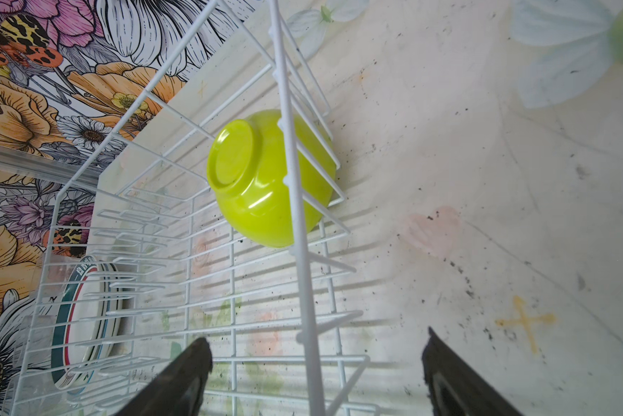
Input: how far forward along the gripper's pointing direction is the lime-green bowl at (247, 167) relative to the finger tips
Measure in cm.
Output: 9.4 cm
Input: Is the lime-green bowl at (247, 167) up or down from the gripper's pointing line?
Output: Up
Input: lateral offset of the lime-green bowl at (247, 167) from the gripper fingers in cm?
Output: Left: 4.3 cm
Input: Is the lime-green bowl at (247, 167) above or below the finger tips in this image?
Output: Above
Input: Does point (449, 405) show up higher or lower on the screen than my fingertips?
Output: Lower
